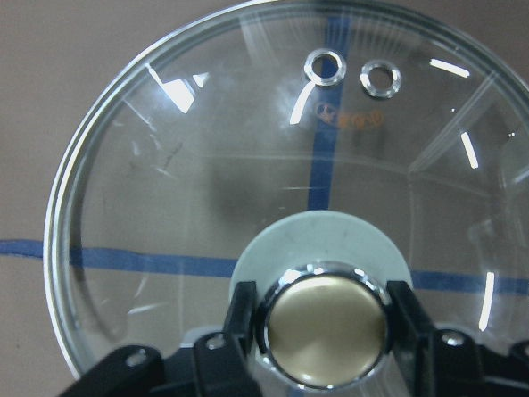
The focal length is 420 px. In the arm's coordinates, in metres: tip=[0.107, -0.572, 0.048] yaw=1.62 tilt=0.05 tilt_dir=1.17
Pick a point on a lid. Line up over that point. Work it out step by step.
Lid: pixel (282, 106)
Where the gripper would land: (322, 306)
Gap right in the picture: about -0.013 m
Gap up in the picture: about 0.075 m
Picture right, in the arm's axes = (cos(yaw), sin(yaw)) = (cos(1.62), sin(1.62)) = (-0.049, 0.999)
Picture up, in the arm's axes = (-sin(yaw), cos(yaw)) = (-0.999, -0.049)
Move = gap right * picture right + gap up * picture up = -0.013 * (-0.049, 0.999) + 0.075 * (-0.999, -0.049) = (-0.074, -0.017) m
Target = tip + move = (0.107, -0.572) + (-0.074, -0.017) = (0.033, -0.589) m
Distance to move = sqrt((-0.074)^2 + (-0.017)^2) = 0.076 m
Already lined up (within 0.02 m)? 0.076 >= 0.02, so no
